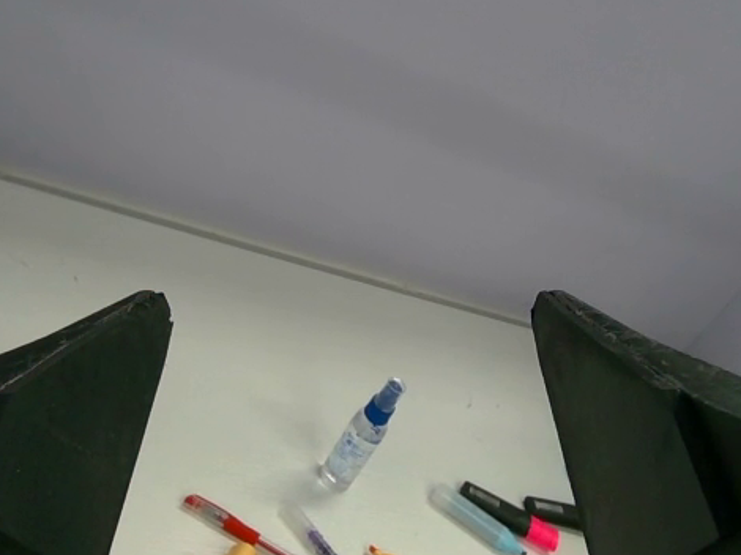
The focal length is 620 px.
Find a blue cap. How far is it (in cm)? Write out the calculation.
Location: (380, 406)
Endpoints: (371, 420), (401, 384)
Apparent span = √((401 − 371)² + (420 − 384)²) = 47 px
Actual span ≈ 4.1 cm
Distance from the camera = focal length × actual span / apparent span = 620 × 4.1 / 47 = 54.1 cm
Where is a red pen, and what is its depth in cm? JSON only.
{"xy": [196, 505], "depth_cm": 48.2}
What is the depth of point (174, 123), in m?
0.74
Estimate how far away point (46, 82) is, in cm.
69.7
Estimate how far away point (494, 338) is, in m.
0.89
